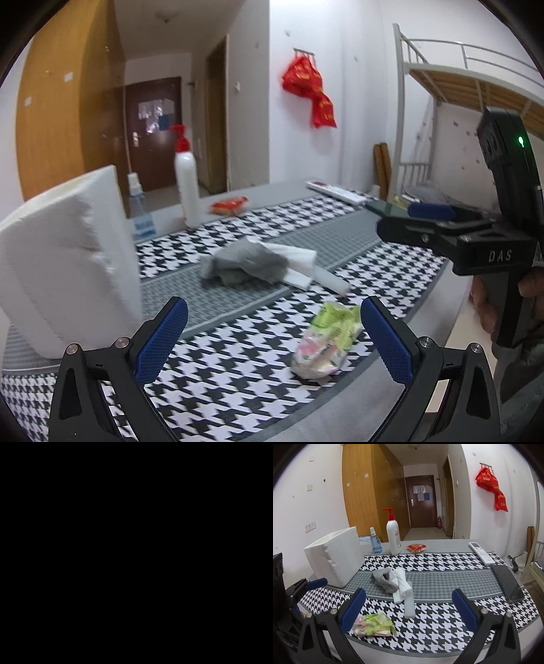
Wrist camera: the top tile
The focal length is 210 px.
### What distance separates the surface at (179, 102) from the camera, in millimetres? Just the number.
2832

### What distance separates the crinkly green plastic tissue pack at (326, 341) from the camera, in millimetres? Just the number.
156

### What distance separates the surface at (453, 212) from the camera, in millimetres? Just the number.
161

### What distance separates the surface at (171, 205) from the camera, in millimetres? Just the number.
2590

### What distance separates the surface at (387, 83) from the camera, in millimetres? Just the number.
1687

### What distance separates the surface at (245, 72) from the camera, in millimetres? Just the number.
1341

